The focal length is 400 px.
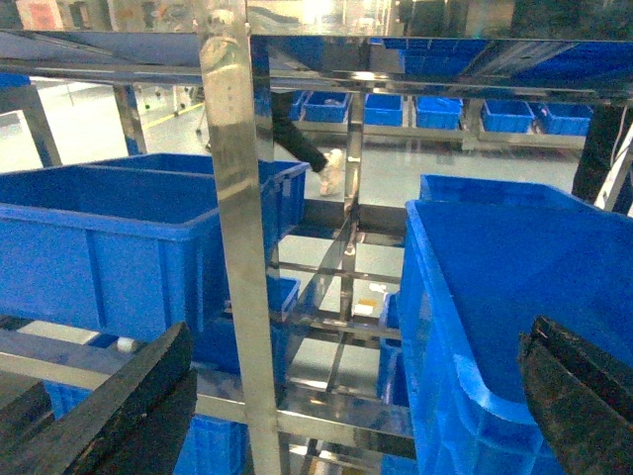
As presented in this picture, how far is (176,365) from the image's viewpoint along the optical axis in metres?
0.092

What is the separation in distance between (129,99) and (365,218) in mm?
719

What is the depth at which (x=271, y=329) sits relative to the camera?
387mm

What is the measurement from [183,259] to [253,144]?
9.21 inches

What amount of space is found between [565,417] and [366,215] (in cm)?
109.0

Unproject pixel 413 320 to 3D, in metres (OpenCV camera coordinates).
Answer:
(0.102, 0.085, 0.464)

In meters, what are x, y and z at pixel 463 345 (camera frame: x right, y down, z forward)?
(0.098, 0.070, 0.284)

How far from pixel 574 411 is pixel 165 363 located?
0.281 feet

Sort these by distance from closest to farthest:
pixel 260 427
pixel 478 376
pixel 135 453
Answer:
pixel 135 453 < pixel 478 376 < pixel 260 427

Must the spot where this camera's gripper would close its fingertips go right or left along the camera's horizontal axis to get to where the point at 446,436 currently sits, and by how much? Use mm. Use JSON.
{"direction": "right", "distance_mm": 81}

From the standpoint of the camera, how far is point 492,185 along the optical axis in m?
1.027

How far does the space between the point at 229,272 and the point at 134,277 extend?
0.666 feet

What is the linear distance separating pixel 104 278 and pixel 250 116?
34.5 centimetres

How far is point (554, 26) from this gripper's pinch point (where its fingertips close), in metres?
0.231

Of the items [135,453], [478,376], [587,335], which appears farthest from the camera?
[587,335]

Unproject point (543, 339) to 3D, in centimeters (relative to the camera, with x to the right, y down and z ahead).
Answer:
(5.1, 2.2, 9.3)

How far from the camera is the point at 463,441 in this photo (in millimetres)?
268

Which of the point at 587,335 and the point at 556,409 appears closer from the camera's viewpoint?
the point at 556,409

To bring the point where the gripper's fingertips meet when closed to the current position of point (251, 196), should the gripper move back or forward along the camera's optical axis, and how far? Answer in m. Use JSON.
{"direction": "forward", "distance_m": 0.217}

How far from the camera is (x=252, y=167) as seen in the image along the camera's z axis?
304mm

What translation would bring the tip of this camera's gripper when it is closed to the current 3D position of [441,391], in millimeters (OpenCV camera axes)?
(81, 89, 209)

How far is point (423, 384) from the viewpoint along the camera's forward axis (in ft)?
1.241

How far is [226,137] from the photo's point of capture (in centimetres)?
29.5

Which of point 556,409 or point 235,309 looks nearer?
point 556,409

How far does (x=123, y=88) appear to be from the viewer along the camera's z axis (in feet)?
3.443

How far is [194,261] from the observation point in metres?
0.500

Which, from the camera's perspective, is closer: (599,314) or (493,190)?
(599,314)
